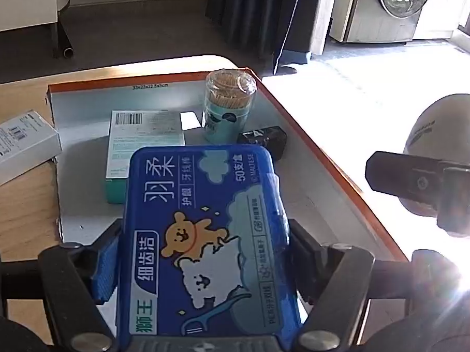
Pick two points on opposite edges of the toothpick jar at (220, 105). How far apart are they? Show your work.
Real size ≈ 4.5 cm
Edge pixels: (204, 104), (250, 108)
Size in pixels = √((250 - 204)² + (108 - 104)²) = 46 px
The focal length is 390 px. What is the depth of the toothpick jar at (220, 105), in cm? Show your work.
Distance = focal length × real size / size in pixels = 390 × 4.5 / 46 = 38.2 cm
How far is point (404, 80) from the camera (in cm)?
154.0
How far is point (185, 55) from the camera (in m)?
1.427
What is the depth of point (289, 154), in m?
0.371
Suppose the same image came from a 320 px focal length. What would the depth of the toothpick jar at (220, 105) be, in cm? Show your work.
Distance = focal length × real size / size in pixels = 320 × 4.5 / 46 = 31.3 cm
